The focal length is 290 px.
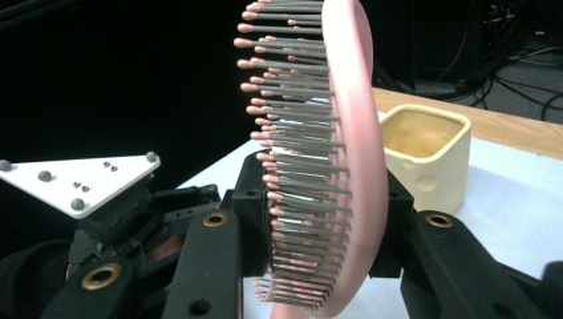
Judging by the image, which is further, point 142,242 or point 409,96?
point 409,96

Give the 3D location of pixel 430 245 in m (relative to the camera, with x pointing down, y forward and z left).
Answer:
(0.019, 0.064, -0.034)

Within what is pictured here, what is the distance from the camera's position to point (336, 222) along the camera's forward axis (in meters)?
0.072

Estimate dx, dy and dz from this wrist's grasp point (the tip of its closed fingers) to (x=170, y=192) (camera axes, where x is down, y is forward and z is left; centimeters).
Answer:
(2.2, 13.5, 10.3)

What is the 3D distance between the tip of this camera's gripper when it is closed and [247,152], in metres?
0.433

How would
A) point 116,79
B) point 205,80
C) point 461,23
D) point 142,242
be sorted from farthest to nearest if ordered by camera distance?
point 461,23
point 205,80
point 116,79
point 142,242

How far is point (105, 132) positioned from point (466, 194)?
1034 mm

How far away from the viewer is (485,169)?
1.149ft

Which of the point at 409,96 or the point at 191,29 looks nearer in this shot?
the point at 409,96

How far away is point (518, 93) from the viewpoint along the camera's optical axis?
4.462ft

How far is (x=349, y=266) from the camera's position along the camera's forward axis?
7.2 cm

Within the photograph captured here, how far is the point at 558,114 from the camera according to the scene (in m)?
1.185

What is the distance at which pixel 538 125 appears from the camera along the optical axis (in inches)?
15.96

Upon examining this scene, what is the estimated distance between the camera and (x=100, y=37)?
0.870m

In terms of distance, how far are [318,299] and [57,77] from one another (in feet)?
3.432

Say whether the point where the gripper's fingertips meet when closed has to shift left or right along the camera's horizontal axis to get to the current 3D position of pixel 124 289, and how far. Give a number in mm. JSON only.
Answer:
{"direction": "left", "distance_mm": 39}

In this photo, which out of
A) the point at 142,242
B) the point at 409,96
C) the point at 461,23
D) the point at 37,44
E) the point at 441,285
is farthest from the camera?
the point at 461,23

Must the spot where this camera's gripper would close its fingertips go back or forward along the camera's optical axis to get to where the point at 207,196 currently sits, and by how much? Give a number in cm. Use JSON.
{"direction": "forward", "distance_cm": 14.3}

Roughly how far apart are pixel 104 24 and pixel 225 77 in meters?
0.431

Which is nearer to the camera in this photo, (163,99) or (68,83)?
(68,83)

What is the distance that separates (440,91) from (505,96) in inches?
11.34

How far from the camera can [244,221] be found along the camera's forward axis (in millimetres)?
79

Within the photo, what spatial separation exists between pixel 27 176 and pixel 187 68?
96.0cm

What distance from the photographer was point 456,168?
268 mm

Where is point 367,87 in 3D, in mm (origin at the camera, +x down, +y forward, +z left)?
(-15, 60, -18)

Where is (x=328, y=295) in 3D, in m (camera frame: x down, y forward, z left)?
(0.040, 0.083, -0.014)

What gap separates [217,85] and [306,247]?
113.9 cm
